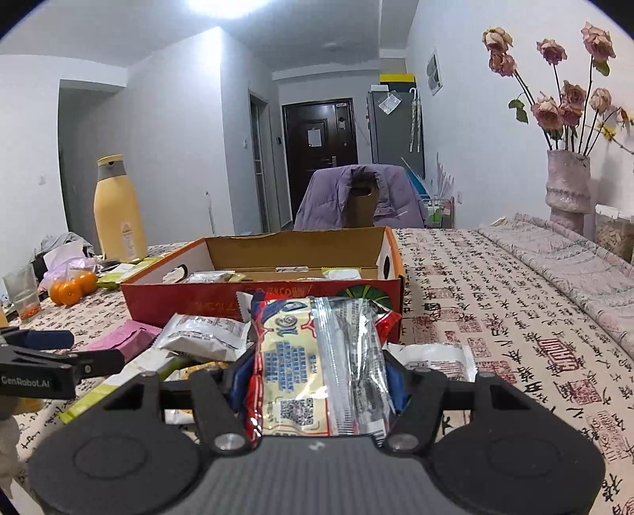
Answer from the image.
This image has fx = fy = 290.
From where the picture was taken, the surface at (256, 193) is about 352.4 cm away.
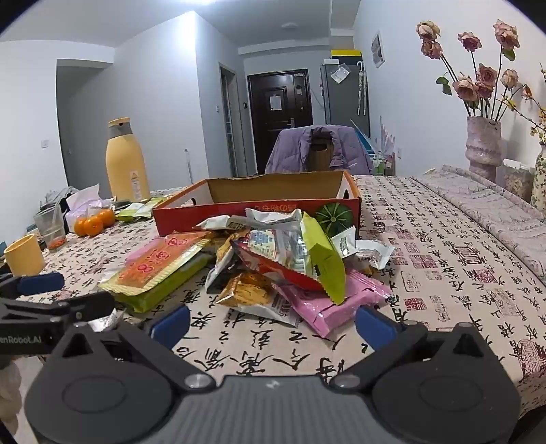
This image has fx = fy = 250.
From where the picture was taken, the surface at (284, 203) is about 33.8 cm away.
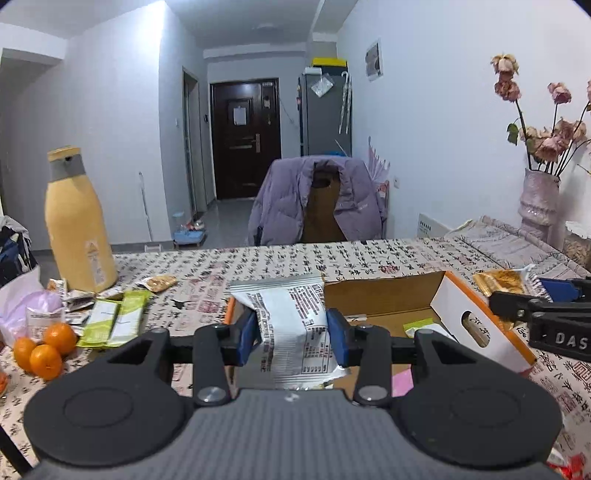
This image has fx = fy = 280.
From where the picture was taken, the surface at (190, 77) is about 305.2 cm away.
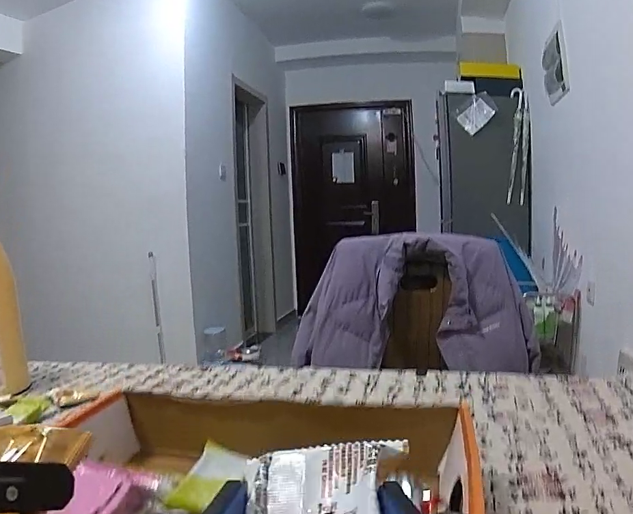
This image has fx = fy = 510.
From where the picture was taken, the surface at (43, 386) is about 70.5 cm away.
